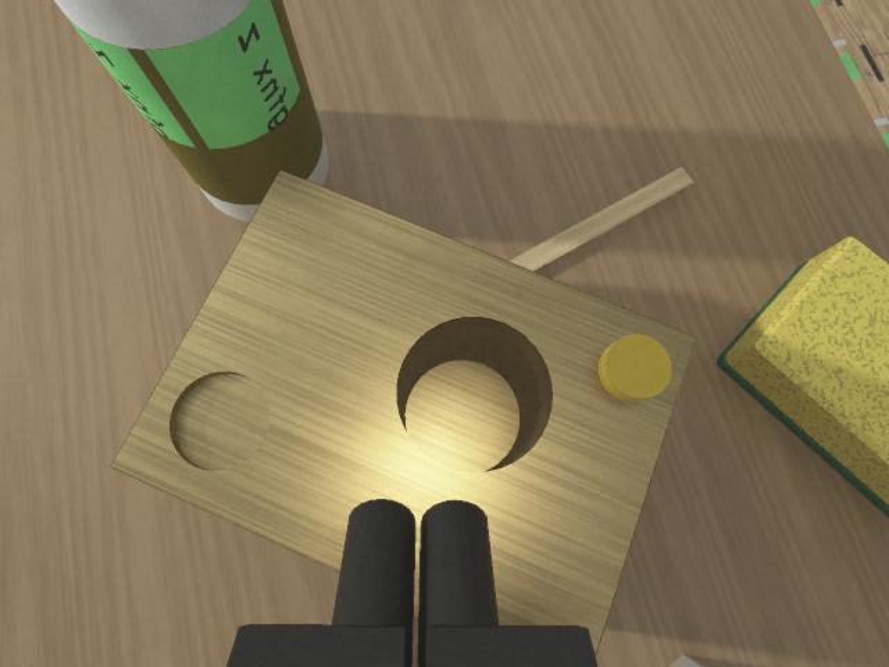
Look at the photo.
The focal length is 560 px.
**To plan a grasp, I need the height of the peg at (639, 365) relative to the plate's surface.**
7 mm.

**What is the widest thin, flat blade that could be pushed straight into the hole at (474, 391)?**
41 mm.

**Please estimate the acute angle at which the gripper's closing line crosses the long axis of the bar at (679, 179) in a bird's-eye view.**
31°.

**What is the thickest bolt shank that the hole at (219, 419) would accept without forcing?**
25 mm.

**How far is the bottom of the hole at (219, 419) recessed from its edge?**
4 mm.

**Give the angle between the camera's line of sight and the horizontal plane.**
75°.

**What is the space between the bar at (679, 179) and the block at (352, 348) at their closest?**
4 mm.

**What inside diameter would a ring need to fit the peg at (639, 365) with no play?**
17 mm.

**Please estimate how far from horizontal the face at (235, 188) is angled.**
90°.

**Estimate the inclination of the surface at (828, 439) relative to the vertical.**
1°.

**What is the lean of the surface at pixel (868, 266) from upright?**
90°.

